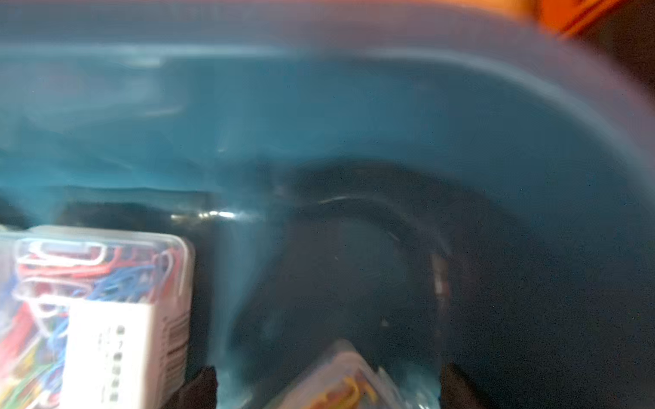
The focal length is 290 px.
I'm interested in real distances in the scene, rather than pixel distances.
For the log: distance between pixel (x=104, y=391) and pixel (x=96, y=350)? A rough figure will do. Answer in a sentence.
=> Pixel (x=96, y=350) lies at a distance from pixel (x=104, y=391) of about 1 cm.
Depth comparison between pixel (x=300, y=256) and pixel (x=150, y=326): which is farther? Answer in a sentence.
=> Checking pixel (x=300, y=256) against pixel (x=150, y=326), the farther from the camera turns out to be pixel (x=300, y=256).
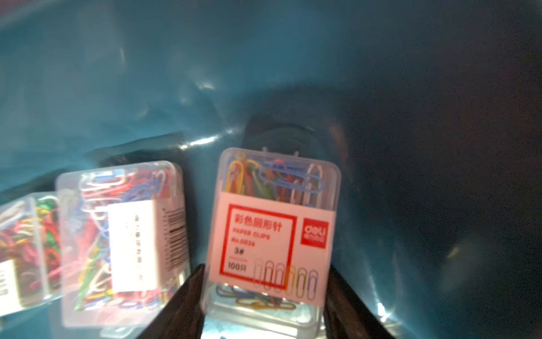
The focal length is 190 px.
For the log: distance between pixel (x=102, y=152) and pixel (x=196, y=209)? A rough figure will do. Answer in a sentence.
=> Pixel (x=196, y=209) lies at a distance from pixel (x=102, y=152) of about 6 cm.
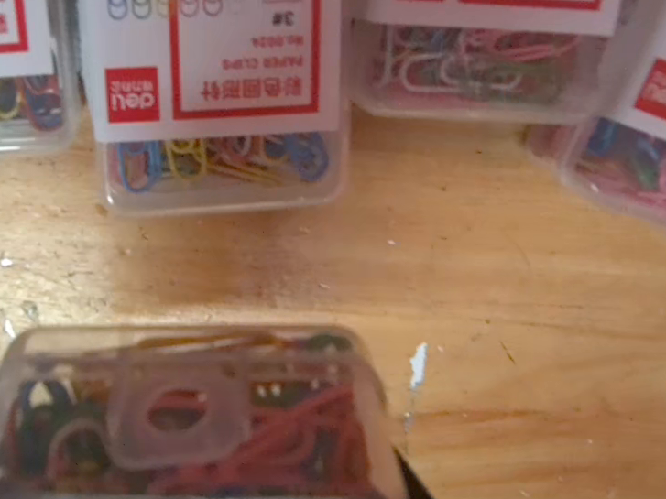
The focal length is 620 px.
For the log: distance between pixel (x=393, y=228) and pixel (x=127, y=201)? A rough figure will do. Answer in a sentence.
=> Pixel (x=127, y=201) lies at a distance from pixel (x=393, y=228) of about 7 cm.
